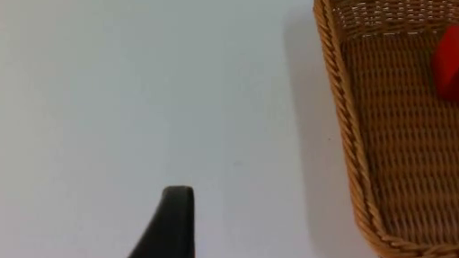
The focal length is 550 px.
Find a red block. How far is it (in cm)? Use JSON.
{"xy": [448, 62], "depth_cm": 49.1}
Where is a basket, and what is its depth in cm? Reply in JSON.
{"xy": [382, 25], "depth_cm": 56.9}
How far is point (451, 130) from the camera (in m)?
0.49
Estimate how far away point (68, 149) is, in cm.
51.4
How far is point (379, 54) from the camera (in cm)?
55.3
